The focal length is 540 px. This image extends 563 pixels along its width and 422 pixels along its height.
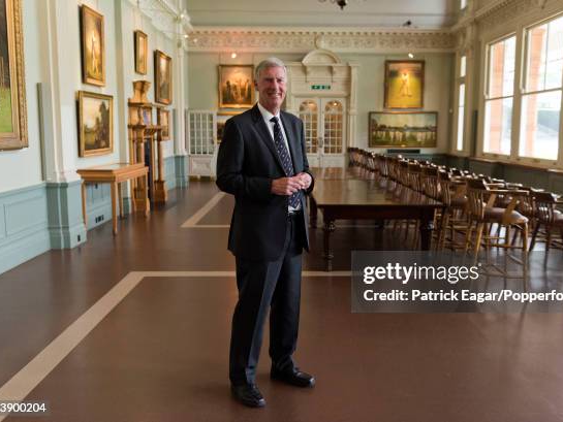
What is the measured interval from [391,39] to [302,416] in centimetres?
1712

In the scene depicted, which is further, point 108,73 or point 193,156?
point 193,156

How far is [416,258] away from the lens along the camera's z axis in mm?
6509

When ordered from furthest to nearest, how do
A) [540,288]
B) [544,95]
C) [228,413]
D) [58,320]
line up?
[544,95]
[540,288]
[58,320]
[228,413]

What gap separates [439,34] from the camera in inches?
713

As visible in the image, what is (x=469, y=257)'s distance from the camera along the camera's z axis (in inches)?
271

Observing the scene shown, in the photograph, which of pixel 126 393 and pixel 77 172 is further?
pixel 77 172

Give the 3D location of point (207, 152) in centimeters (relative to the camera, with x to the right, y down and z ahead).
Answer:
(-256, -203, 1851)

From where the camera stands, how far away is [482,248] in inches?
311

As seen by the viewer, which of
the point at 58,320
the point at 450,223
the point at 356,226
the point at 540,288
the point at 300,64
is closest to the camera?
the point at 58,320

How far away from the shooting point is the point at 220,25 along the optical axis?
1834 cm

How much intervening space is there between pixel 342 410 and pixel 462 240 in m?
5.77

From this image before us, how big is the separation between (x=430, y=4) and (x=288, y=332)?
17430 millimetres

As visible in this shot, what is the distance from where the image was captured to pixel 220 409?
319cm

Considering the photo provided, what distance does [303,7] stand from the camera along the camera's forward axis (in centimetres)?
1839

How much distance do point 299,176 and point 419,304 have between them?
2673 mm

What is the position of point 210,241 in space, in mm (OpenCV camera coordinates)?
(-1092, 475, 8240)

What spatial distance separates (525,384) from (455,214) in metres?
5.48

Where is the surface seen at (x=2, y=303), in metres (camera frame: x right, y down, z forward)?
(-2.69, 0.90, 5.24)

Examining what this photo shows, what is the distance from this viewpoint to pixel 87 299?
536 centimetres

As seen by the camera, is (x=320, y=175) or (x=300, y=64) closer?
(x=320, y=175)

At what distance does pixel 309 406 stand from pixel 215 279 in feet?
10.2

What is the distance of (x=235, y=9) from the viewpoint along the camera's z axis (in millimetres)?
18341
